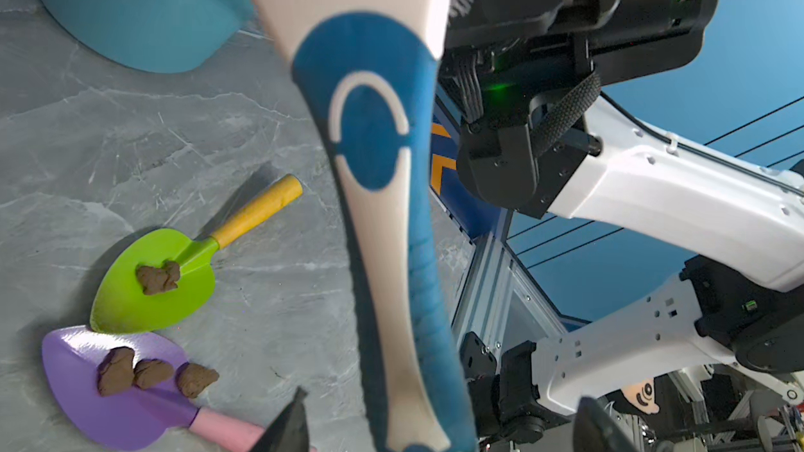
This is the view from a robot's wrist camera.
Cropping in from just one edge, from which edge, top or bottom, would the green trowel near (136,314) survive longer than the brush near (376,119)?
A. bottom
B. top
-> B
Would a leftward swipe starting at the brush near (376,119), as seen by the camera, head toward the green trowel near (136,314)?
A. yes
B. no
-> A
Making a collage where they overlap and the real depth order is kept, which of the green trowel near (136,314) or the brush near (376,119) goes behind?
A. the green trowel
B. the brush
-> A
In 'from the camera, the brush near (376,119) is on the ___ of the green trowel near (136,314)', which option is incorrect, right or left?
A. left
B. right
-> A
